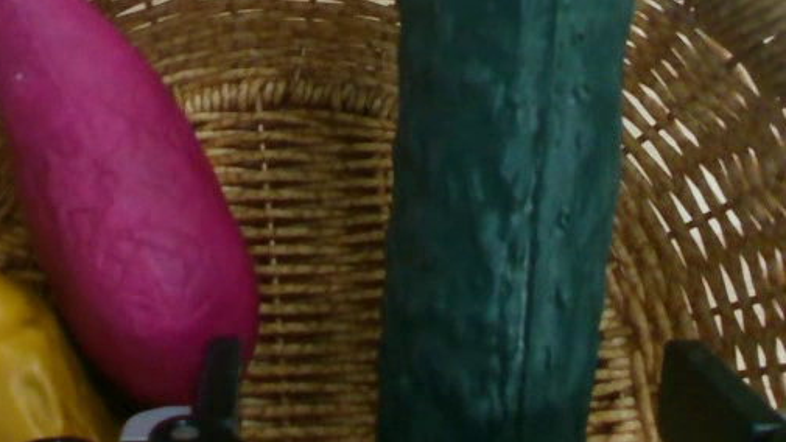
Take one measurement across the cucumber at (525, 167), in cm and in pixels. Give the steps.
Actual size ≈ 3.9 cm
Edge pixels: (394, 161), (619, 172)
Size in pixels = √((619 - 394)² + (172 - 161)²) = 225 px
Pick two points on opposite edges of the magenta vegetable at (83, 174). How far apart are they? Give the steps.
Actual size ≈ 4.2 cm
Edge pixels: (22, 202), (192, 127)
Size in pixels = √((192 - 22)² + (202 - 127)²) = 186 px
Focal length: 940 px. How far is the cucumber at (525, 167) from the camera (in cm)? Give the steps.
Distance from the camera = focal length × actual size / size in pixels = 940 × 3.9 / 225 = 16.3 cm
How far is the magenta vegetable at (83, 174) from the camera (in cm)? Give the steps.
Distance from the camera = focal length × actual size / size in pixels = 940 × 4.2 / 186 = 21.2 cm
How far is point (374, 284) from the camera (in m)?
0.24
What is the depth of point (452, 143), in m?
0.16
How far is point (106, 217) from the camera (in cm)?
20.5
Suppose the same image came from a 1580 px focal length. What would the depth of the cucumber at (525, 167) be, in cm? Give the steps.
Distance from the camera = focal length × actual size / size in pixels = 1580 × 3.9 / 225 = 27.4 cm
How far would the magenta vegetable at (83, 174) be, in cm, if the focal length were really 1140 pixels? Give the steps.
Distance from the camera = focal length × actual size / size in pixels = 1140 × 4.2 / 186 = 25.7 cm
